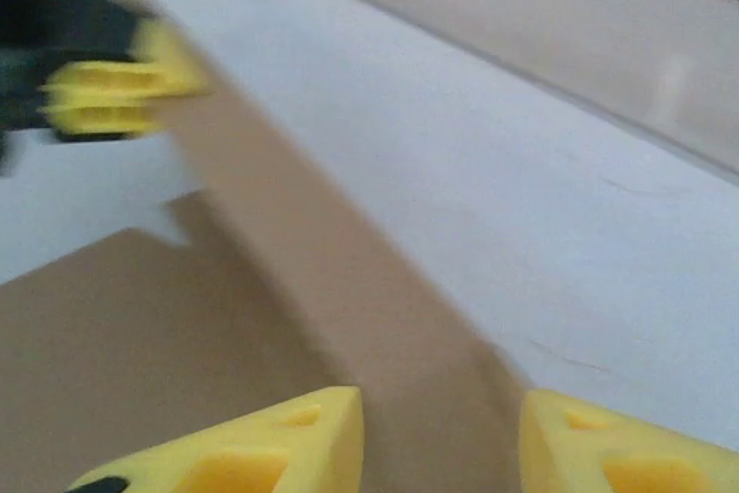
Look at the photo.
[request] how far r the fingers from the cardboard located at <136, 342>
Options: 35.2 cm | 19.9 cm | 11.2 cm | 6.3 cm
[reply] 35.2 cm
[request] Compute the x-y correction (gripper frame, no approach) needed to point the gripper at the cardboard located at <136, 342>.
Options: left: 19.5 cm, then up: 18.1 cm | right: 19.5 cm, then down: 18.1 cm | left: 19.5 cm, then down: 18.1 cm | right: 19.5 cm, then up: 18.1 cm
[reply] left: 19.5 cm, then down: 18.1 cm
